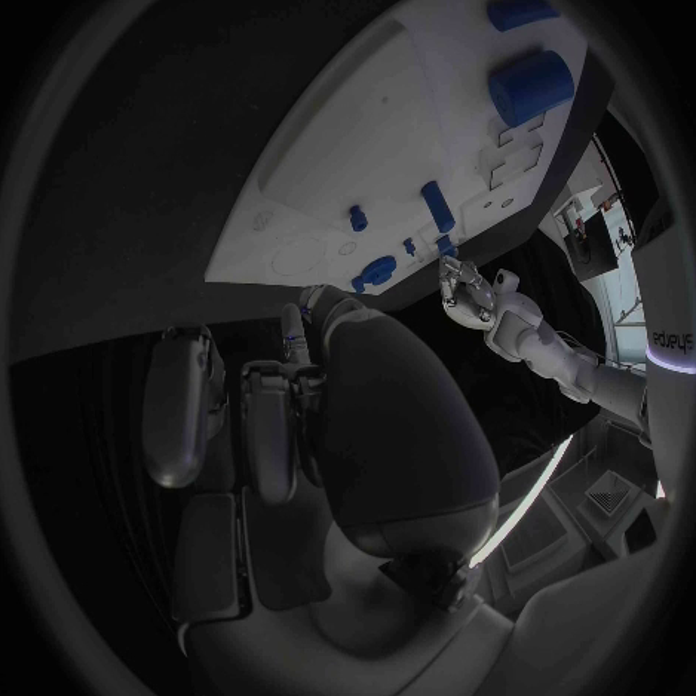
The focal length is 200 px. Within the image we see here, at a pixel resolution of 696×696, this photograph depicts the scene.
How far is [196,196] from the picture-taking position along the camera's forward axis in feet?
0.30

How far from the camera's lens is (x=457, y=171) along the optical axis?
0.509 feet

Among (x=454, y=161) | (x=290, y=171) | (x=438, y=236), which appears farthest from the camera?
(x=438, y=236)

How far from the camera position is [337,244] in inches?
8.40

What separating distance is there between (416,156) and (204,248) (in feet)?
0.58

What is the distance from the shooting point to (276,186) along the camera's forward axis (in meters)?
0.10

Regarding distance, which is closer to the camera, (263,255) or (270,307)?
(263,255)

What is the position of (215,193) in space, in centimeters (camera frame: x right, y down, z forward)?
(-8.7, -8.2, 9.9)

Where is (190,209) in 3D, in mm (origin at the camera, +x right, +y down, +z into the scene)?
(-107, -75, 97)

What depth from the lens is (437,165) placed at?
0.13 metres

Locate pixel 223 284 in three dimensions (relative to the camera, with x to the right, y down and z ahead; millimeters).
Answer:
(-135, -55, 185)

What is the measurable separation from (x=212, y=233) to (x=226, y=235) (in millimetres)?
12

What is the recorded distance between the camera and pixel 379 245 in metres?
0.26

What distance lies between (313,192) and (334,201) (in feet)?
0.07

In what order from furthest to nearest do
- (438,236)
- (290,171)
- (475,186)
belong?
(438,236), (475,186), (290,171)

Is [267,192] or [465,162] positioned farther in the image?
[465,162]

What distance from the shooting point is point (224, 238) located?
130mm

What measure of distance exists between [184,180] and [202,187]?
1.3 centimetres

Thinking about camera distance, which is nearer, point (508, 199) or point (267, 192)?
point (267, 192)

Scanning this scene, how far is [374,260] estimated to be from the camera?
29.4 cm

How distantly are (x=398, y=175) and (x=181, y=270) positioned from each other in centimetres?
19.5

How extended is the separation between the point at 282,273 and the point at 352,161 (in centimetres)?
14.5

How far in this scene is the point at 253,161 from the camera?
93mm
